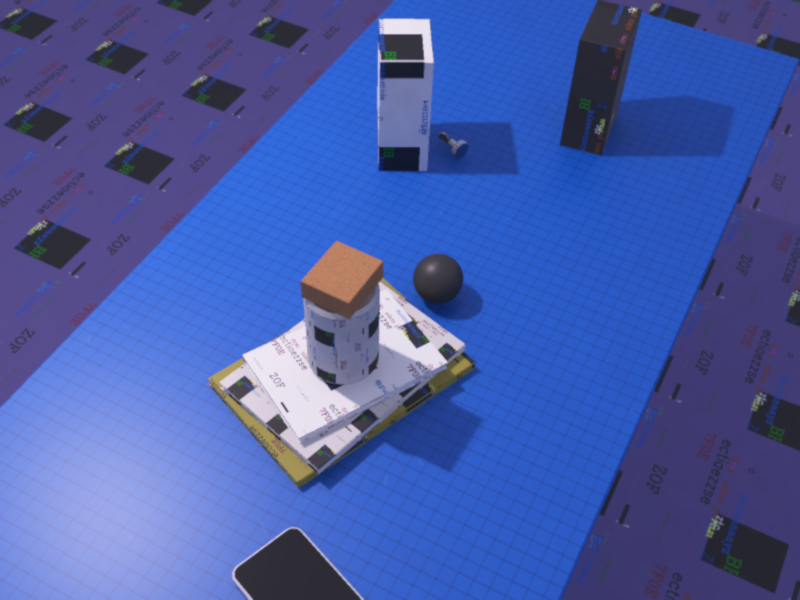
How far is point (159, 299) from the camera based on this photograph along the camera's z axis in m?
1.135

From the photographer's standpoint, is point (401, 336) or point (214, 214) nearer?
point (401, 336)

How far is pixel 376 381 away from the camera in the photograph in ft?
3.368

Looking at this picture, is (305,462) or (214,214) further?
(214,214)

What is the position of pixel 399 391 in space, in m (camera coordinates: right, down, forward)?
(-0.001, 0.094, 1.031)

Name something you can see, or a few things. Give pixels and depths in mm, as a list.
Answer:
- bolt (455, 146): 1291 mm
- ball (438, 278): 1100 mm

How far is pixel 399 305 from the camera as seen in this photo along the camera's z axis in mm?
1095

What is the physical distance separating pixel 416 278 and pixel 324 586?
0.361m

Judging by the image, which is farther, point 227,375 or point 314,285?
point 227,375

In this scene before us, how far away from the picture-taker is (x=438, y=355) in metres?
1.051

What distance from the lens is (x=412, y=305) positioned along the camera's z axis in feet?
3.686

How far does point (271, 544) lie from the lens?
0.931 metres

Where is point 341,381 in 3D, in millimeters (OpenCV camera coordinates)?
(-59, 82, 1014)

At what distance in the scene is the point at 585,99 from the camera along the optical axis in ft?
4.144

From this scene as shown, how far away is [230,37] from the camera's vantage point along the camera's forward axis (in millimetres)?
2838

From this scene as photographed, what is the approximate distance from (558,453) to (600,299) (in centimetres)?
21.9

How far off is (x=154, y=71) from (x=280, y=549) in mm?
2065

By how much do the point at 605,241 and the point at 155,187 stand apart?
4.876 ft
